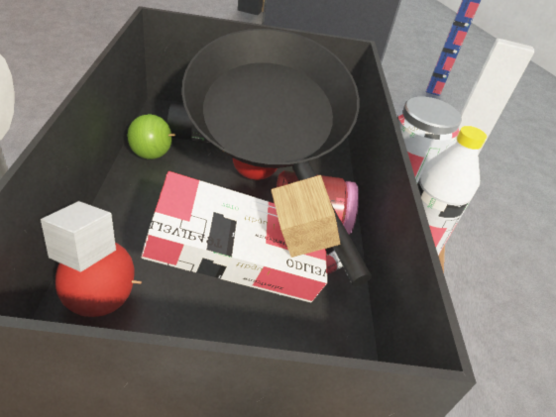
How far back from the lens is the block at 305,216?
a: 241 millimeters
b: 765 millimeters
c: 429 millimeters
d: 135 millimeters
c
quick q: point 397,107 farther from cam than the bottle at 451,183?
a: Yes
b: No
a
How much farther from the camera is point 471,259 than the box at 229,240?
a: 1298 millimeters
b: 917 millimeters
a
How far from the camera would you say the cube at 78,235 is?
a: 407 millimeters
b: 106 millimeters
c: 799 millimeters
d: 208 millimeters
a
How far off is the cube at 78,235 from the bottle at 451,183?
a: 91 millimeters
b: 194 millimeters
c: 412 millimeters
c
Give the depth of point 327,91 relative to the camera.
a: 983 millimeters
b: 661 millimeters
b
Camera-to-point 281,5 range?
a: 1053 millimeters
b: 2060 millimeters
b
